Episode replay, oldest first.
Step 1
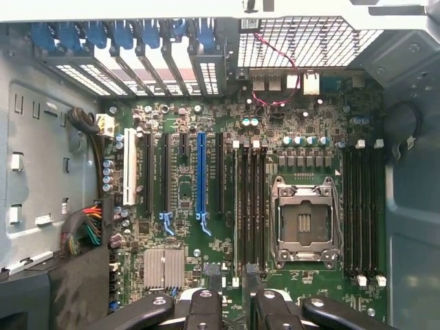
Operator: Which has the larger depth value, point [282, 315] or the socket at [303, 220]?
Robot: the socket at [303, 220]
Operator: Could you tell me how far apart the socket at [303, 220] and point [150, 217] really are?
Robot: 17.6 centimeters
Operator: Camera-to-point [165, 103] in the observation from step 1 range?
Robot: 31.8 centimeters
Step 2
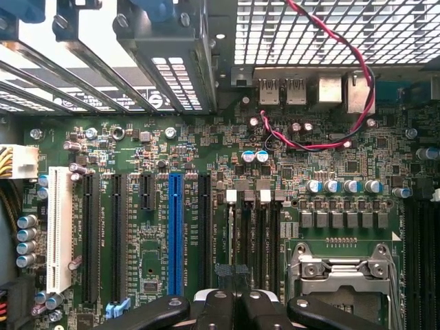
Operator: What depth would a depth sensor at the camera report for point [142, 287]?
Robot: 19.4 centimeters
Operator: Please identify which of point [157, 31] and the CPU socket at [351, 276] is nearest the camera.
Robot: point [157, 31]
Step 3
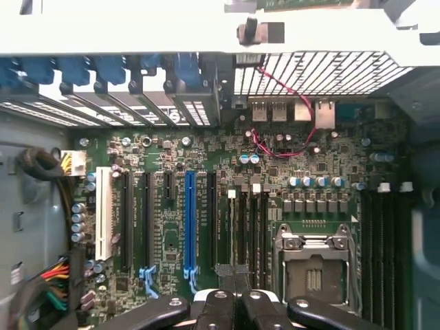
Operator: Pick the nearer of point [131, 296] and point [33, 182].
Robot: point [33, 182]
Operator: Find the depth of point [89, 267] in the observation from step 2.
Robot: 18.8 centimeters
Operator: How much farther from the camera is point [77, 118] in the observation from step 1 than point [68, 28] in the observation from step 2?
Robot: 16.7 centimeters
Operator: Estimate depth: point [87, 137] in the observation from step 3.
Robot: 26.5 centimeters
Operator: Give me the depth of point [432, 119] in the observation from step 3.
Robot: 19.3 centimeters
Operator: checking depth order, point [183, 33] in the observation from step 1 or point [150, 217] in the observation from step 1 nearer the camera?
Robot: point [183, 33] in the observation from step 1
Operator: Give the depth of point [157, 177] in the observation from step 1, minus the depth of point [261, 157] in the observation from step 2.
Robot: 13.0 centimeters
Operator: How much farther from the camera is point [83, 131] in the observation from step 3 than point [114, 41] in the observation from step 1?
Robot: 6.4 centimeters
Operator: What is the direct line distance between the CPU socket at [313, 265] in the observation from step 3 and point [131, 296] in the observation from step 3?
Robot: 17.6 centimeters
